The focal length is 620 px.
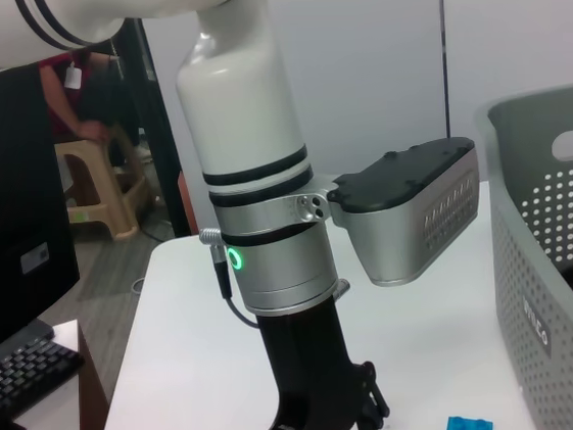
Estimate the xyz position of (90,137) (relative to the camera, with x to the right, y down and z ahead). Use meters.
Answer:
(-0.788, -0.312, 2.513)

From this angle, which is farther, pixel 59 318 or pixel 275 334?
pixel 59 318

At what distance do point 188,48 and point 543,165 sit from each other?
0.507 metres

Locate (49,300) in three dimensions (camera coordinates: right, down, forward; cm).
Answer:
(-36.6, 13.3, 96.9)

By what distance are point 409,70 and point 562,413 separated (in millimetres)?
571

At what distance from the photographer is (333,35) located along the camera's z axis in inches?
32.60

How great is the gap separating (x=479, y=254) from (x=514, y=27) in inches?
13.13

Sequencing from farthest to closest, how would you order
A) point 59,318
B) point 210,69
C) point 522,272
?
point 59,318 → point 522,272 → point 210,69

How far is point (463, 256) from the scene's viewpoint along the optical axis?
657 mm

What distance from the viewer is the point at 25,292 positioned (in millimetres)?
912

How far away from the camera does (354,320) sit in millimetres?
595

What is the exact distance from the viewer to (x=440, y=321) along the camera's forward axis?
0.570 meters

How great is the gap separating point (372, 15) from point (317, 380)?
577 mm

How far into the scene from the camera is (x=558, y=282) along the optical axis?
335 mm

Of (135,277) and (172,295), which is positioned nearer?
(172,295)

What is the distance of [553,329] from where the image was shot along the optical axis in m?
0.361

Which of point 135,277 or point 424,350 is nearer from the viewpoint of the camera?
point 424,350

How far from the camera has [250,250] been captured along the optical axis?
0.354 m

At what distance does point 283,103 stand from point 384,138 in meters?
0.573

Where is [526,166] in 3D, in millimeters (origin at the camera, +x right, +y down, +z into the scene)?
(202, -40, 523)

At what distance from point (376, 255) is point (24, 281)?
723 mm

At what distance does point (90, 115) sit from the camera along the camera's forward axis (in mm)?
2516

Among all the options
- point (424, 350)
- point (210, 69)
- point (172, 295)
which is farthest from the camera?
point (172, 295)
